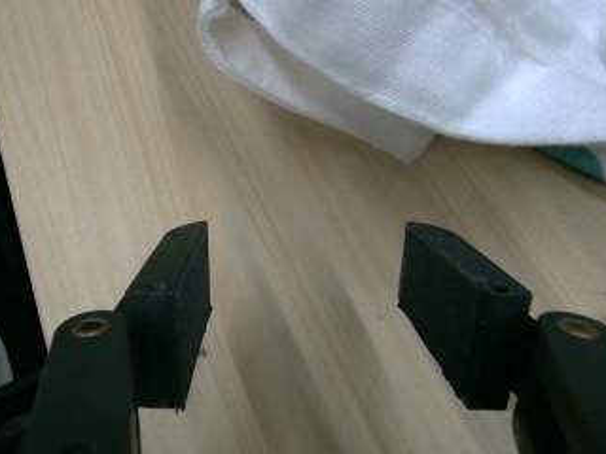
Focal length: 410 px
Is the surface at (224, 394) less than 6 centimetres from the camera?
nope
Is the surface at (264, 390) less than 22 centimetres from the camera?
yep
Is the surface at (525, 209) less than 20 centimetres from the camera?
yep
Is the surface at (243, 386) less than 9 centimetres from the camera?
nope
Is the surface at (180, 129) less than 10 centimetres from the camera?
nope
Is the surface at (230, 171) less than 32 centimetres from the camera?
yep
